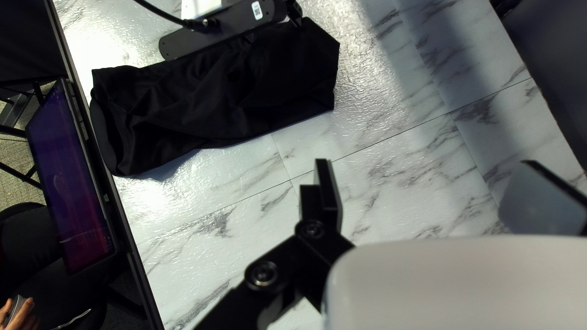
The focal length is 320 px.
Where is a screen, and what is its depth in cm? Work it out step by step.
Position in the image: (67, 183)
Edges: (44, 101), (92, 264)
Size in the image = √((92 − 44)² + (264 − 101)²) = 170 px
True size ≈ 34.0 cm
Distance = focal length × true size / size in the image = 320 × 34.0 / 170 = 64.0 cm
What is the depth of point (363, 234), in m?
0.558
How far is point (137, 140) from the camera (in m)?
0.580
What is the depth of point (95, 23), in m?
0.645
